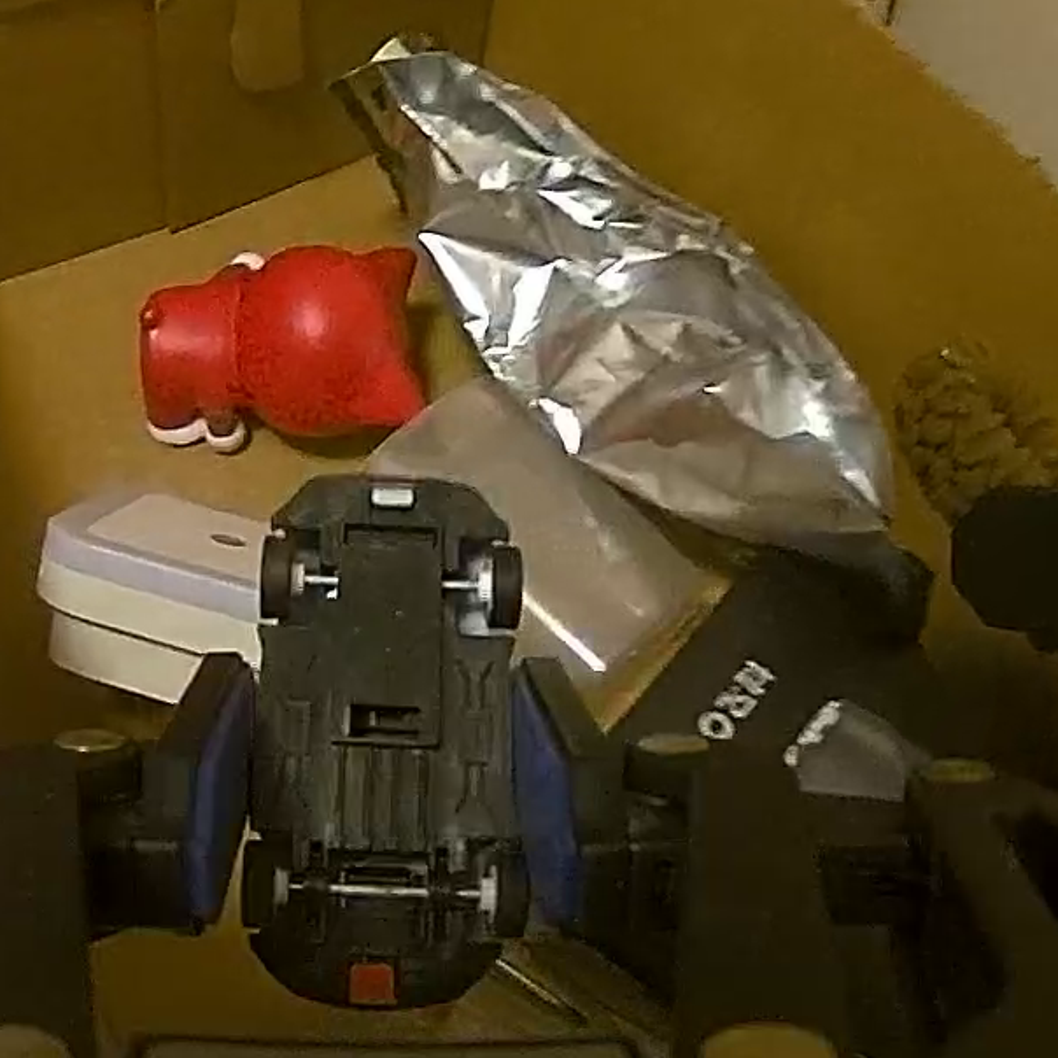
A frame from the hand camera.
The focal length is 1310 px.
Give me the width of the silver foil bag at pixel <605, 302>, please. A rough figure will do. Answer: 6 cm
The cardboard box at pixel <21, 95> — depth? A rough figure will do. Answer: That's 31 cm.
